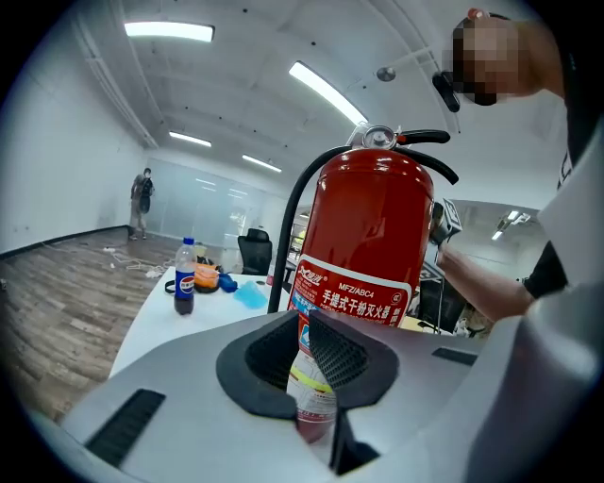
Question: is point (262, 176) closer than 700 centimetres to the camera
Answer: yes

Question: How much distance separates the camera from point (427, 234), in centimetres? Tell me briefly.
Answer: The distance between the lens and point (427, 234) is 10 centimetres.

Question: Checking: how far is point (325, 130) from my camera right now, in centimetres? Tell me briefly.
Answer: The depth of point (325, 130) is 290 centimetres.

